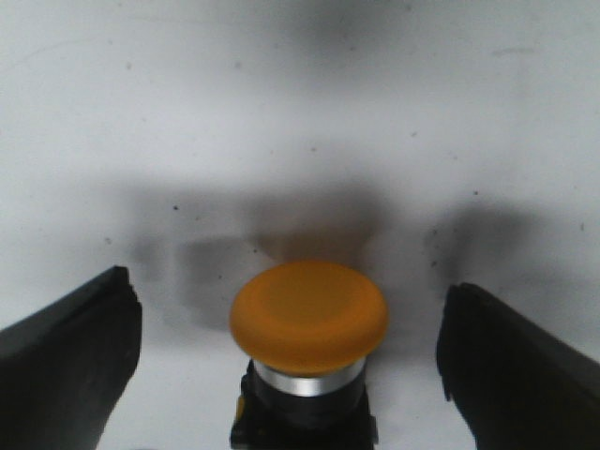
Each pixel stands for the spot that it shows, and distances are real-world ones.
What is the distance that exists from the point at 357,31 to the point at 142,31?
0.169 feet

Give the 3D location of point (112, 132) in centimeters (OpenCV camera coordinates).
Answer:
(-4.9, -1.8, 11.9)

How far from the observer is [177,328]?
0.14 metres

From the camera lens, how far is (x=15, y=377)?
0.07m

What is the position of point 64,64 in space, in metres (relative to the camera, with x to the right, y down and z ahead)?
(-0.058, -0.034, 0.114)

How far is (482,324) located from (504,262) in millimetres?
46

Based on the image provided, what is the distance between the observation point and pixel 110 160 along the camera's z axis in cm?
12.2

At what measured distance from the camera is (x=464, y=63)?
111 mm

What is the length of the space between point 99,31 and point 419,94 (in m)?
0.08

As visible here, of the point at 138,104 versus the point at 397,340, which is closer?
the point at 138,104

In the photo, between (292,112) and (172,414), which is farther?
(172,414)

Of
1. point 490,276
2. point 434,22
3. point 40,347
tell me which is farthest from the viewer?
point 490,276

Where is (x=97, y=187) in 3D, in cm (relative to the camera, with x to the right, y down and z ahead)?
(-5.5, -0.4, 12.5)

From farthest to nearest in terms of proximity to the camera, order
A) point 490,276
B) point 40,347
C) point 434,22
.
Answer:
point 490,276 → point 434,22 → point 40,347

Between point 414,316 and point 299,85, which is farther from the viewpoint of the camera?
point 414,316

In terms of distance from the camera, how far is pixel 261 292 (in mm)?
114

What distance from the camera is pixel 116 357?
0.10m

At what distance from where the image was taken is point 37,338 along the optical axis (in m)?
0.07

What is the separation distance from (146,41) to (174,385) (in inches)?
4.01

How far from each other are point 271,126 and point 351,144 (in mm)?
21

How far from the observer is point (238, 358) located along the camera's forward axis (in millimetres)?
141

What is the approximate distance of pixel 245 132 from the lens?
118mm

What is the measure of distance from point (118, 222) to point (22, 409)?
0.211ft
